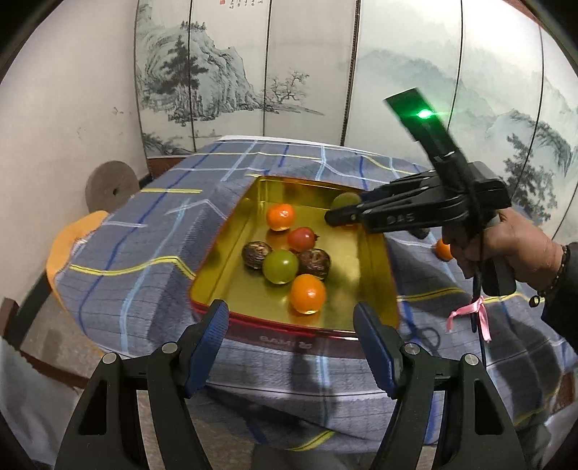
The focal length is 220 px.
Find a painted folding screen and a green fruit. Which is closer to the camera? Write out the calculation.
Painted folding screen: pixel (289, 72), depth ≈ 86.2 cm
Green fruit: pixel (280, 266), depth ≈ 22.0 cm
Compare the depths: 22.0 < 86.2
Closer to the camera: green fruit
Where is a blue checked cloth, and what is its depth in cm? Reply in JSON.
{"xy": [145, 253], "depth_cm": 23.2}
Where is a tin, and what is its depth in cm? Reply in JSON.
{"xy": [376, 260], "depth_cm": 24.5}
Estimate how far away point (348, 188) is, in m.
0.317
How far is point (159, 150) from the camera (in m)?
1.346
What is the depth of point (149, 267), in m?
0.198
